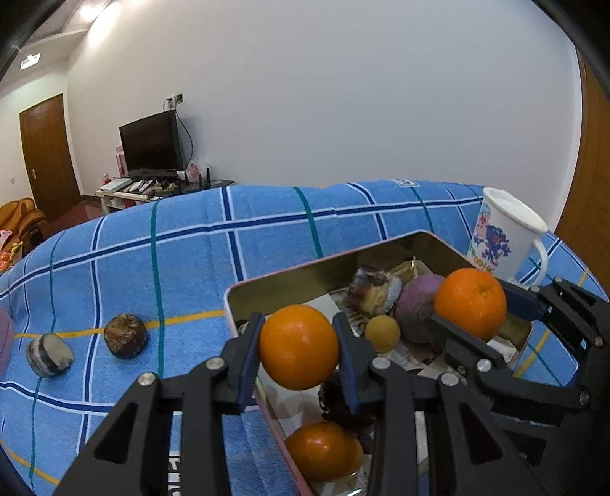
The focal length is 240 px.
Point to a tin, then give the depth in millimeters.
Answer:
(244,291), 152 millimeters

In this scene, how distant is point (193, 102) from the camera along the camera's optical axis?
1.171 meters

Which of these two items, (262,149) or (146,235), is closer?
(146,235)

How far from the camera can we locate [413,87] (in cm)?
74.3

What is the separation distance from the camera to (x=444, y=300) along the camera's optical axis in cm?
10.9

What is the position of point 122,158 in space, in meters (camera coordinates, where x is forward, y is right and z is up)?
(1.558, -1.653, 0.964)

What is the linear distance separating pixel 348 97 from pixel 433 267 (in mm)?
1046

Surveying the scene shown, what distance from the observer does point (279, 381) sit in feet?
0.296

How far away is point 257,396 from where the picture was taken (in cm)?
9.4

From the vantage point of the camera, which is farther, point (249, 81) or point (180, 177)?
point (180, 177)

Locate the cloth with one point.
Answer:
[190, 244]

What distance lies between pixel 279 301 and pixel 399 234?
0.158 metres

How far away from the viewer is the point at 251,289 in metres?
0.154

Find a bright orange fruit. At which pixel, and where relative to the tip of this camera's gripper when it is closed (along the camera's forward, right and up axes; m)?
[298, 346], offset (-0.041, 0.000, 0.001)

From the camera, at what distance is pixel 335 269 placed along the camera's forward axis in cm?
18.4

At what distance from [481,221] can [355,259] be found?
175mm

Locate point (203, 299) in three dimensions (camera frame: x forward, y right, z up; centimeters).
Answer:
(18.9, -8.3, -3.4)

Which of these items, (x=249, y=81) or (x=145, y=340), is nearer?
(x=145, y=340)

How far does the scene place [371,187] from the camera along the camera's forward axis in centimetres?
26.2

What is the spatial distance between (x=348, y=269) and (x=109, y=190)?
2184 mm
